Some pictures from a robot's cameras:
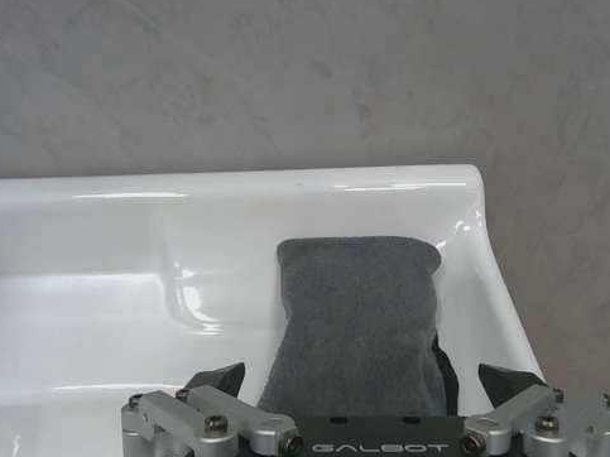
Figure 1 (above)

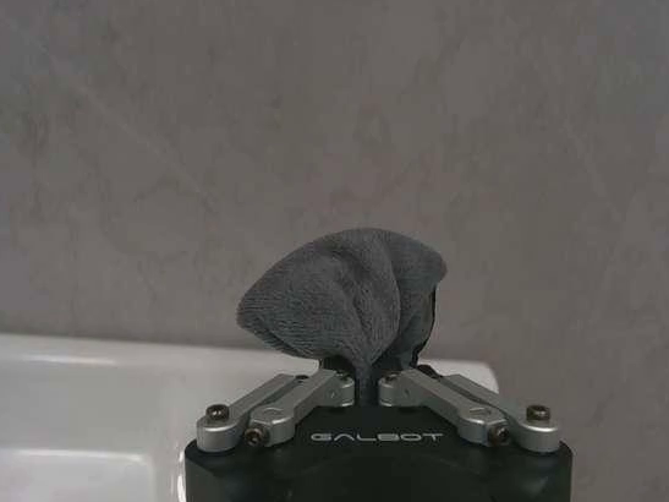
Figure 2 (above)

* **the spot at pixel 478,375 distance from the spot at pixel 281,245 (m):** 0.165
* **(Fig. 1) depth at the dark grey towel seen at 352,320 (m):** 0.264
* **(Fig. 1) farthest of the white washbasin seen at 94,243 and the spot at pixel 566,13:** white washbasin seen at 94,243
